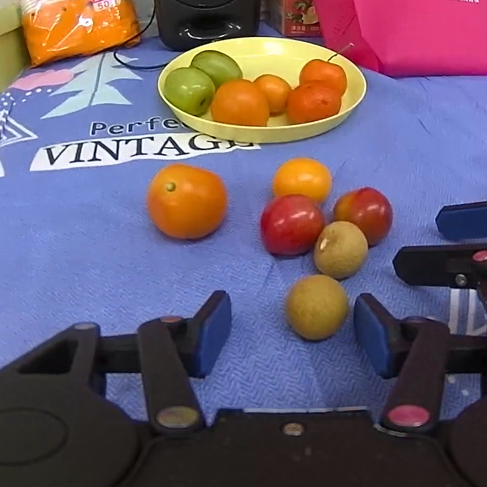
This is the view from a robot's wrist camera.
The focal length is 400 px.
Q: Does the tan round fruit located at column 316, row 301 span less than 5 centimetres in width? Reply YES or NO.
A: YES
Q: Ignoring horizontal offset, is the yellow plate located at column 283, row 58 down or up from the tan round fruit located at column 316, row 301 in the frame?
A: up
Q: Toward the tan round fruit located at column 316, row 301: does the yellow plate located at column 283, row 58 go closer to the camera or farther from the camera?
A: closer
